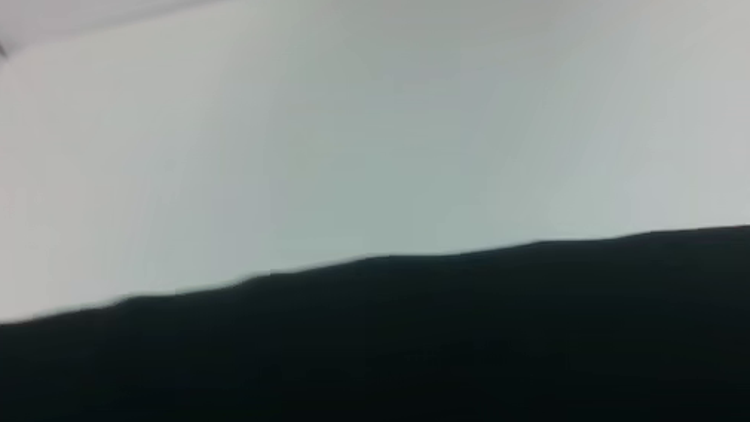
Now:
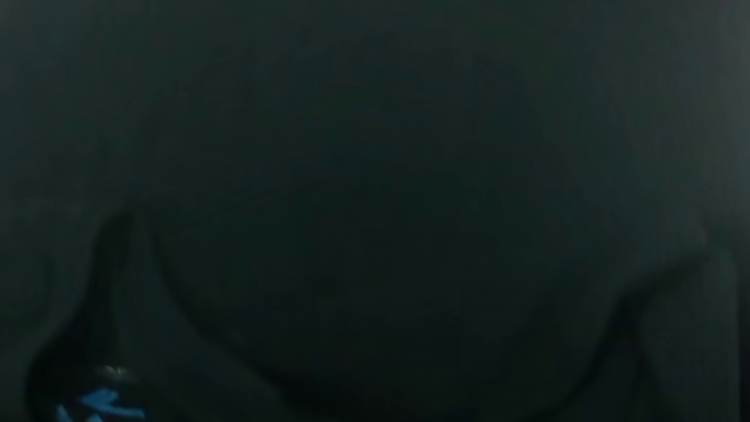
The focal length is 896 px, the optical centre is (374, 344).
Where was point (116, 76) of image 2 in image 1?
[229, 420]
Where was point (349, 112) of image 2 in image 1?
out of view
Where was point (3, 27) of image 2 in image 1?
[113, 356]
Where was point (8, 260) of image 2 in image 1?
out of view
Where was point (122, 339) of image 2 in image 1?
out of view
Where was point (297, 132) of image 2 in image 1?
out of view
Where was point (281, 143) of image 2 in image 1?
out of view
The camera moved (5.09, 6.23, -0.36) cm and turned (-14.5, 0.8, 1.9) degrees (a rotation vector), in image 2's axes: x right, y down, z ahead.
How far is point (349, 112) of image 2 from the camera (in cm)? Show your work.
In image 1: out of view, so can't triangulate
Depth by eye ≈ 39.9 cm
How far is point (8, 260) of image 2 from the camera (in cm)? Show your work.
In image 1: out of view, so can't triangulate
Depth by eye ≈ 43.0 cm
